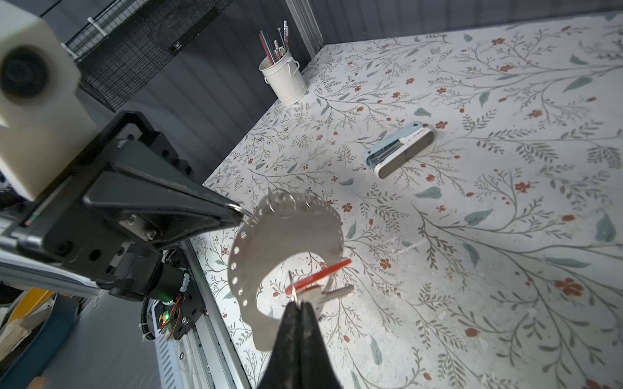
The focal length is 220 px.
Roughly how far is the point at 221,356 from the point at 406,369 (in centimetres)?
27.0

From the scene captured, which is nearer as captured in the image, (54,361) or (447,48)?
(447,48)

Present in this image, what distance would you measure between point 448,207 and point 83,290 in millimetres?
895

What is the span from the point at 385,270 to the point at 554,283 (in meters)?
0.154

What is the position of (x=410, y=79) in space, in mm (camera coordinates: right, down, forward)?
(230, -214, 453)

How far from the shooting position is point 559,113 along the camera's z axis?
0.926 feet

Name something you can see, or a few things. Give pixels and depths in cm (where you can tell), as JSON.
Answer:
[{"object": "keyring", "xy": [289, 229]}, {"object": "pale blue stapler", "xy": [399, 153], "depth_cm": 33.8}, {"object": "keys", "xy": [318, 274]}]

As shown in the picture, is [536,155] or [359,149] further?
[359,149]

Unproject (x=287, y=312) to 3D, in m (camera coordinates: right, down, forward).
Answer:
(-0.005, 0.045, 0.084)

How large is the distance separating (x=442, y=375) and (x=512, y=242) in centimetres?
15.1

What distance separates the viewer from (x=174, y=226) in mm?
157

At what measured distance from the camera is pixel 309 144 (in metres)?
0.512

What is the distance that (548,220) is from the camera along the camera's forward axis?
0.234 metres

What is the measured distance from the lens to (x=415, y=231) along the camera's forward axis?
29.5 centimetres

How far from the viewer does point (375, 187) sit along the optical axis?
362 millimetres

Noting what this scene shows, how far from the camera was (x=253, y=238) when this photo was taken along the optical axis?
0.487 ft

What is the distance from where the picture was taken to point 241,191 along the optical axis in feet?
1.796

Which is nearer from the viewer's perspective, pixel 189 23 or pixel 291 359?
pixel 291 359
